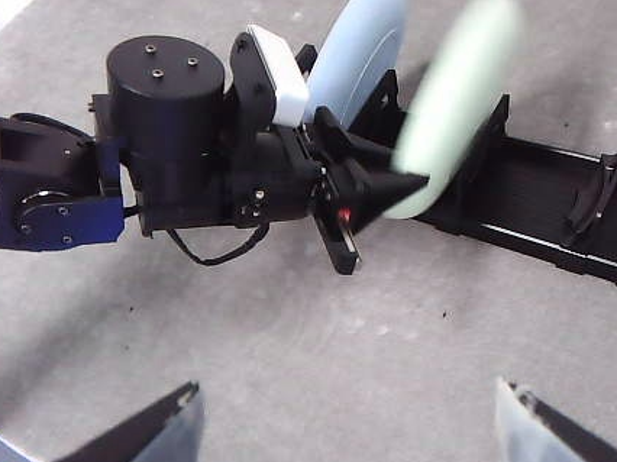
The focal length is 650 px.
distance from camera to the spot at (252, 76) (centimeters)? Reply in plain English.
The depth is 39.2 cm.
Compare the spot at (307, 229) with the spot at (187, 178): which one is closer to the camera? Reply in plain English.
Going with the spot at (187, 178).
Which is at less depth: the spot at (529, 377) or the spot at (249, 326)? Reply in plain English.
The spot at (529, 377), it seems.
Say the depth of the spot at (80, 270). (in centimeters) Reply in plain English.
Roughly 68.6 cm from the viewpoint.
